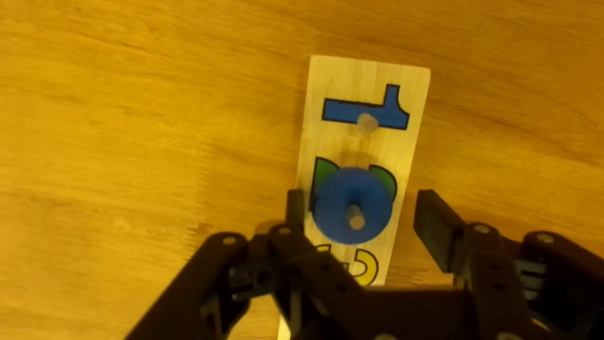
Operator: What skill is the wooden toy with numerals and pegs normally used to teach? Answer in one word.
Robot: Counting
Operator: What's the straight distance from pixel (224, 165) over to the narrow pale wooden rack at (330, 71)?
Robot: ~68 mm.
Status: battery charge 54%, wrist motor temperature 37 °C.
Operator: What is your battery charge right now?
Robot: 54%
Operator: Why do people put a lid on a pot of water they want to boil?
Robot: To trap heat and boil faster
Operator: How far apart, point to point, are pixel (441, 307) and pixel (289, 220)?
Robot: ~62 mm.
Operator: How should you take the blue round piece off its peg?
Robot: Lift it straight up, gently
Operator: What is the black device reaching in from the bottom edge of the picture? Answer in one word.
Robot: Gripper
